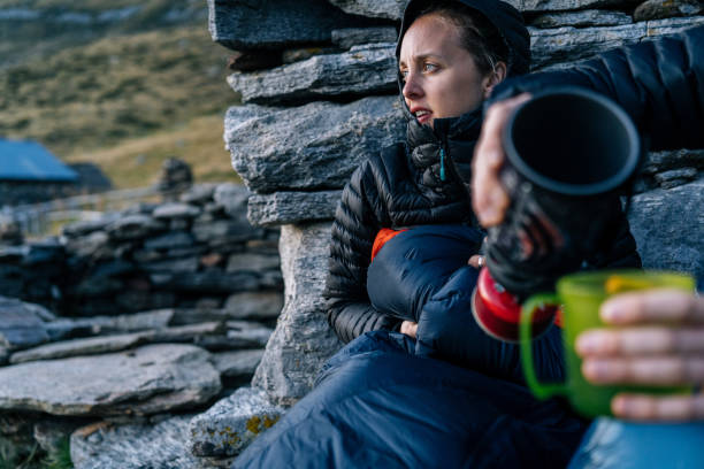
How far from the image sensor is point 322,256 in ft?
9.06

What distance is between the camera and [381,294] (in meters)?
1.87

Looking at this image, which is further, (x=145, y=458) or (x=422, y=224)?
(x=145, y=458)

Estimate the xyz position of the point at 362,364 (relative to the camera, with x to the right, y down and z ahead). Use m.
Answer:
(0.03, 0.32, 1.37)

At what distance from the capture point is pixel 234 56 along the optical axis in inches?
118

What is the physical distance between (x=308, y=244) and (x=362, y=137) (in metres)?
0.60

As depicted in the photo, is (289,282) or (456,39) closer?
(456,39)

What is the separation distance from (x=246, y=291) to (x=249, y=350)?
2594mm

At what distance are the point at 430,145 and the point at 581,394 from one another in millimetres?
1373

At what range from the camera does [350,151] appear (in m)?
2.69

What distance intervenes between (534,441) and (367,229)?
1135mm

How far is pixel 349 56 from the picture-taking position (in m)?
2.72

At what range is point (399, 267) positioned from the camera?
1.80 meters

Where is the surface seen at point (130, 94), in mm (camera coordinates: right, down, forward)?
(-26293, -16595, 65688)

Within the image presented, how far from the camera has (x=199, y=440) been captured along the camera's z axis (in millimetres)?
2500

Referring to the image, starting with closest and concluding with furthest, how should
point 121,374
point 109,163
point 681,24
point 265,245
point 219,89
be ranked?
point 681,24 → point 121,374 → point 265,245 → point 109,163 → point 219,89

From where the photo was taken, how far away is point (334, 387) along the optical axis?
4.30 ft

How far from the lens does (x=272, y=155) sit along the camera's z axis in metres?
2.72

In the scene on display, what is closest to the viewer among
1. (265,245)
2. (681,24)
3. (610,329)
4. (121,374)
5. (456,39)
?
(610,329)

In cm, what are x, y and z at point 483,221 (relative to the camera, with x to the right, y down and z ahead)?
(21, -2, 87)

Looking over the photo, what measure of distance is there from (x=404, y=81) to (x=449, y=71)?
29 cm

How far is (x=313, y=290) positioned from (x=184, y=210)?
462 centimetres

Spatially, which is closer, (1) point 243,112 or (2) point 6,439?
(1) point 243,112
